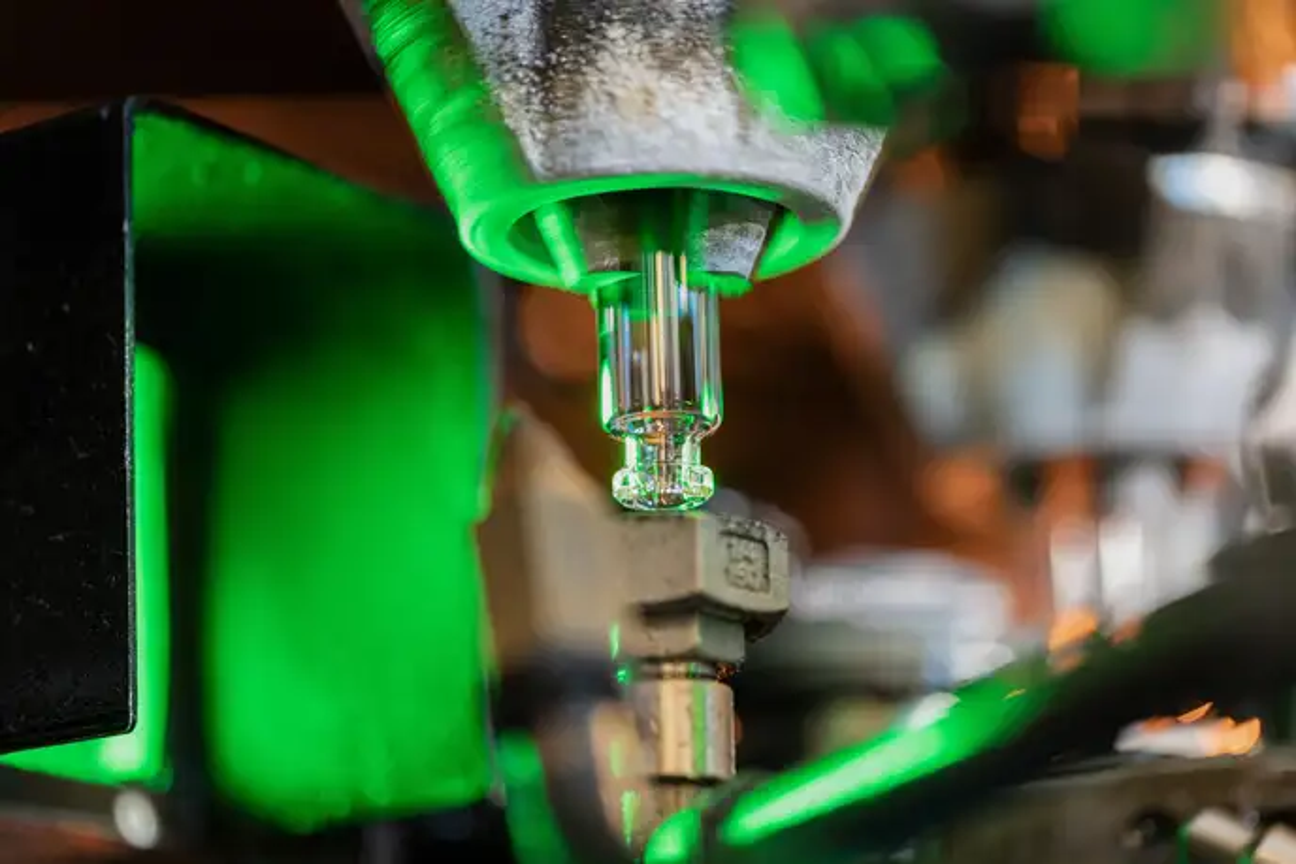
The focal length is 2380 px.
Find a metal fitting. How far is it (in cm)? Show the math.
Location: (701, 586)
Endpoints: (628, 605), (790, 563)
Apparent span = √((790 - 628)² + (605 - 563)²) = 167 px
Actual span ≈ 2.1 cm
Distance = focal length × actual span / apparent span = 2380 × 2.1 / 167 = 29.9 cm
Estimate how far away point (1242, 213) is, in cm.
43.4
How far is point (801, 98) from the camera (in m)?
0.25
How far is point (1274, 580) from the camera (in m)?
0.26
